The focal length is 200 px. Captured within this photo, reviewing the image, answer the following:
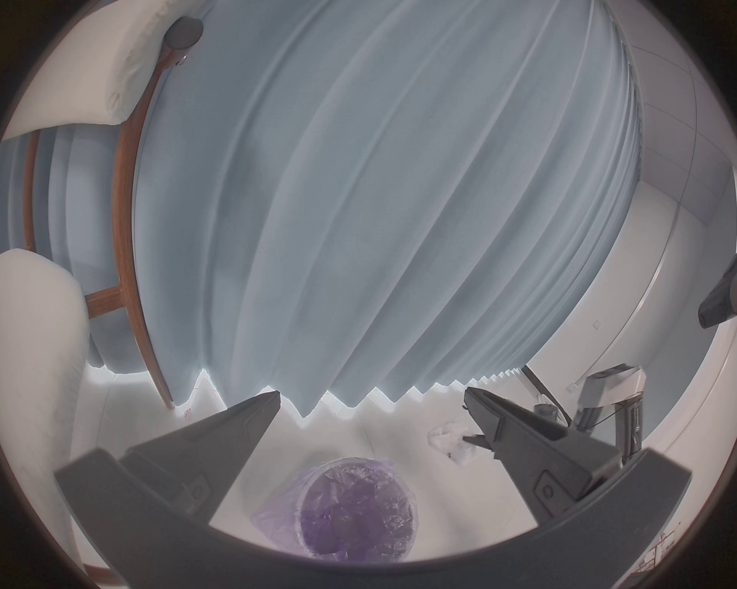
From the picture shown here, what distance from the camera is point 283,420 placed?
0.514 m

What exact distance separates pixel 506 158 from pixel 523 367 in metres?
2.314

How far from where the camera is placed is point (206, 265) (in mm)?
324

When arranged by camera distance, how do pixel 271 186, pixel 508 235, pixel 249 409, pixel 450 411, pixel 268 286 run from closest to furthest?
1. pixel 249 409
2. pixel 271 186
3. pixel 268 286
4. pixel 508 235
5. pixel 450 411

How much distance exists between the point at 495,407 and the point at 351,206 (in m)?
0.339

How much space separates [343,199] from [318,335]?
0.282 m

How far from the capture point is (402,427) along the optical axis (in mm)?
690

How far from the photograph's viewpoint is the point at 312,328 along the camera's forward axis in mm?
428

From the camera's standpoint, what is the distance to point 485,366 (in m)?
1.046

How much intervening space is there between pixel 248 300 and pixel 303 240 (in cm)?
12.9

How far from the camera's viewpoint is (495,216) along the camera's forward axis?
1.151ft

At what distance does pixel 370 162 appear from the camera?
0.964 feet

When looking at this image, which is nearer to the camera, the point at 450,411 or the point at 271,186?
the point at 271,186

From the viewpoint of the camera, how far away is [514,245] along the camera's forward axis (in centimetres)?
46.7

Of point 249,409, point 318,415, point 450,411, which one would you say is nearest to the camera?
point 249,409

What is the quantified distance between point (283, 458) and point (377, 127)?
0.771m

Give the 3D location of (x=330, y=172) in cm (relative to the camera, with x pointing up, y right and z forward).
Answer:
(17.7, -5.4, 25.8)

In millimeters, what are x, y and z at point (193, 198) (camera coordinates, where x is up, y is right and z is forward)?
(145, -262, 221)

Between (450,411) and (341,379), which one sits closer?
(341,379)

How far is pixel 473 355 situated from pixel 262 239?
1010mm

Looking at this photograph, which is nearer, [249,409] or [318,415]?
[249,409]

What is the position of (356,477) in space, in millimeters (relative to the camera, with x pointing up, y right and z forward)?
(-341, -20, 289)

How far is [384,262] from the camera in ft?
1.089
